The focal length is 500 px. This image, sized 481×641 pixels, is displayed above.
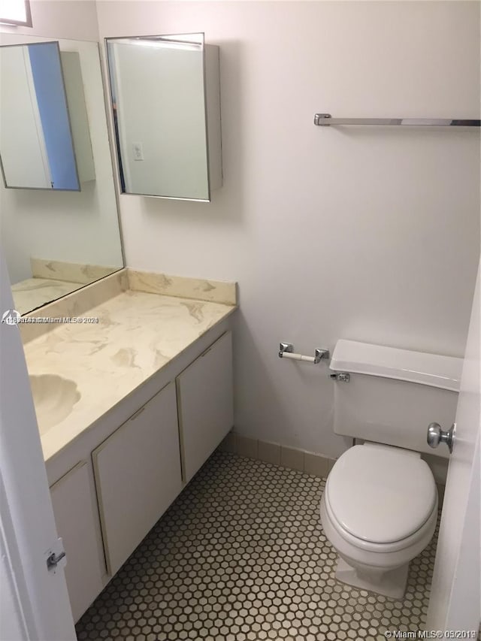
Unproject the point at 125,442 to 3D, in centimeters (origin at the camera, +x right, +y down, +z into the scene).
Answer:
(-35, 37, 154)

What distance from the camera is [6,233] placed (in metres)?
1.69

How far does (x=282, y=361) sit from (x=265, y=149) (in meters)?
0.87

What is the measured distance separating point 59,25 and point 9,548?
5.74ft

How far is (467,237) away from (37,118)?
1525 mm

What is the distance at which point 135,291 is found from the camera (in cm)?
230

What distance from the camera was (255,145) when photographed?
6.15 ft

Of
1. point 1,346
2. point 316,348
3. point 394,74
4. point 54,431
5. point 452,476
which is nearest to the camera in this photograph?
point 1,346

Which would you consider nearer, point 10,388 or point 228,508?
point 10,388

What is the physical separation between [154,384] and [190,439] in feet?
1.29

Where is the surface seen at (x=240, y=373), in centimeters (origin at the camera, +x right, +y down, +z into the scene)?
(0, 24, 228)

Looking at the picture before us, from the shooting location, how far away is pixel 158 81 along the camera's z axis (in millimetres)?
1814

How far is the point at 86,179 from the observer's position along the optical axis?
200cm

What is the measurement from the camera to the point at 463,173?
5.34ft

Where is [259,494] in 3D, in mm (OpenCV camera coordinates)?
(84, 765, 2211)

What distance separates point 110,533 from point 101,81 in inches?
65.1

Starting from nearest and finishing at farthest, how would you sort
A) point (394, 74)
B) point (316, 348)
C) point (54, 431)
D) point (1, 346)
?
point (1, 346), point (54, 431), point (394, 74), point (316, 348)

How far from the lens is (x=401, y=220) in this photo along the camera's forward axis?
1.75m

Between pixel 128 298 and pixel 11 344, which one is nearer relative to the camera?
pixel 11 344

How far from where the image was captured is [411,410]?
1.82 m

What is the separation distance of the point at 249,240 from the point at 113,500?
42.5 inches

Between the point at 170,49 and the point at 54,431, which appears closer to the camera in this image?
the point at 54,431

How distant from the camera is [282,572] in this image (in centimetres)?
184
